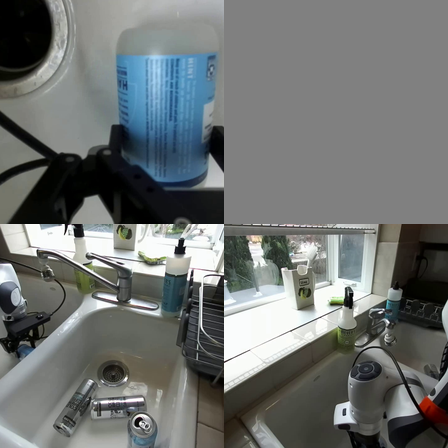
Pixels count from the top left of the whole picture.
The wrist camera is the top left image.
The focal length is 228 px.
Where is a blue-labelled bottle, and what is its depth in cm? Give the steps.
Position in the image: (165, 115)
Edge pixels: (117, 102), (213, 105)
Span in the image = sqrt((213 - 117)^2 + (105 - 102)^2) = 96 px
Real span: about 6.3 cm
Distance from the camera = focal length * real span / span in the image = 228 * 6.3 / 96 = 15.0 cm
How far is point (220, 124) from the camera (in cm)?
21.6
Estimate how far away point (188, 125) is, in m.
0.142
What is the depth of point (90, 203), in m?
0.234
